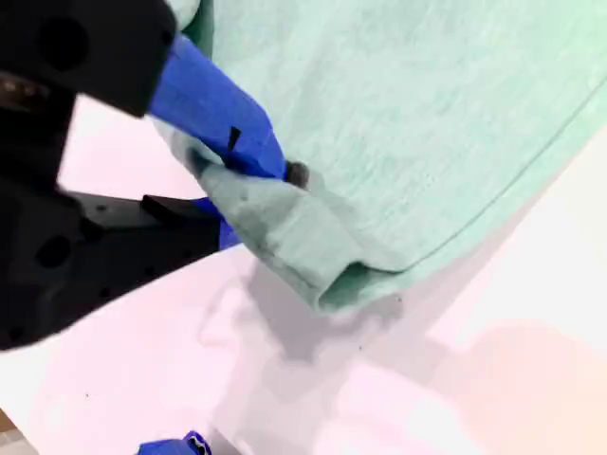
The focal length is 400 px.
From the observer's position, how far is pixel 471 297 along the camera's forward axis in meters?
0.138

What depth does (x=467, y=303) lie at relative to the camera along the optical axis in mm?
138

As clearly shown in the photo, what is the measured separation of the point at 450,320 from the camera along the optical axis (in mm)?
141

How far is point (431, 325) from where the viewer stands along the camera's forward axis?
0.144m
